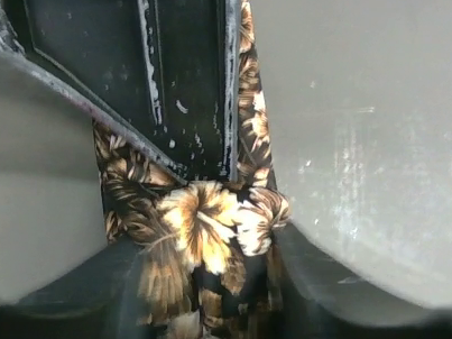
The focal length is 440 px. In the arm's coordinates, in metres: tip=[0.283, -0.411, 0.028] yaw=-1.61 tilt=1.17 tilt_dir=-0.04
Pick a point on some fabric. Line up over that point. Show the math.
Fabric: at (211, 275)
Spot straight below the gripper: (216, 217)
Error right in the picture ≈ 0.000 m
Error up in the picture ≈ -0.020 m
Picture right, in the arm's axes = (cos(yaw), sin(yaw)) = (cos(-1.61), sin(-1.61)) = (-0.039, -0.999)
Picture up, in the arm's axes = (-sin(yaw), cos(yaw)) = (0.999, -0.039)
Move = error right × picture right + error up × picture up = 0.000 × (-0.039, -0.999) + (-0.020) × (0.999, -0.039) = (-0.020, 0.001) m
Goal = tip + move = (0.283, -0.411) + (-0.020, 0.001) = (0.263, -0.410) m
Distance to move = √((-0.020)² + 0.001²) = 0.02002 m
Lined up to begin with (within 0.02 m)? 0.02002 ≥ 0.02, so no
